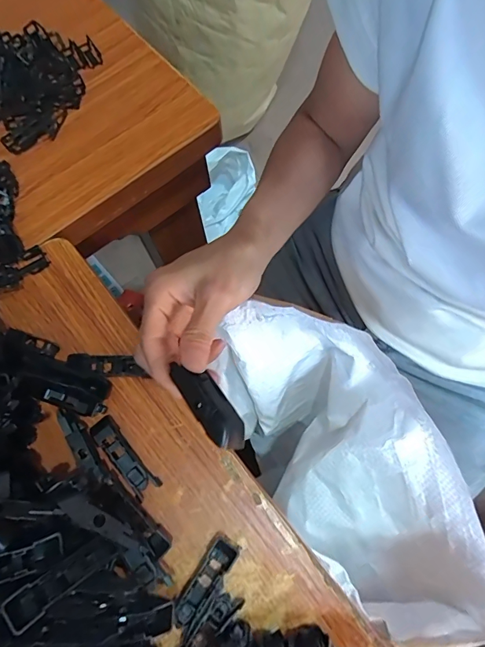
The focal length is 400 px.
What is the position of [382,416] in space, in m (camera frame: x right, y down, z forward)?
(0.137, 0.092, 0.397)

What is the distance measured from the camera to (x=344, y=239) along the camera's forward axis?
40.0 centimetres

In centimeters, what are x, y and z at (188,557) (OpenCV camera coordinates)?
(-3.8, 16.8, 28.9)

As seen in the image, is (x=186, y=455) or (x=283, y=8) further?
(x=283, y=8)

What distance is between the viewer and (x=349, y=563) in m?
0.400

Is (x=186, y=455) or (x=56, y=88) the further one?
(x=56, y=88)

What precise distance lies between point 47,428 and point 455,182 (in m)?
0.334

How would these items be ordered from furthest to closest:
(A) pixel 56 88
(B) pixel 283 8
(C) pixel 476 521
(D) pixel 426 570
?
(B) pixel 283 8, (A) pixel 56 88, (D) pixel 426 570, (C) pixel 476 521

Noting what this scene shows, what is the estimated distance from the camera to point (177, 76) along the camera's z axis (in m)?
0.431

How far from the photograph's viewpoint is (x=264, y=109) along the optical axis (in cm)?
107.7

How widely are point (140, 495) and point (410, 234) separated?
10.93 inches

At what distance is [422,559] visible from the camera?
1.239 ft

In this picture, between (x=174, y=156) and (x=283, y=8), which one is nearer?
(x=174, y=156)

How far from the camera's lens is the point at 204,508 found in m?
0.299

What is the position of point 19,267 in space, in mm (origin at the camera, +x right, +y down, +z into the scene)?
(-202, -51, 366)

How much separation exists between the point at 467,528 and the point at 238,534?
0.665 ft

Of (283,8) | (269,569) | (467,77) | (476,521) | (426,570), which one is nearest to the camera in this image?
(467,77)

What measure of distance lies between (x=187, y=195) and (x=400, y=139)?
0.979ft

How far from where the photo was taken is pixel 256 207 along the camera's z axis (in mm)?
314

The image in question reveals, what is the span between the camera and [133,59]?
440 mm

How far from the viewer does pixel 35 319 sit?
35.0cm

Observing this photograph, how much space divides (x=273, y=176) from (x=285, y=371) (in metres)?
0.193

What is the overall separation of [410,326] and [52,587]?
320mm
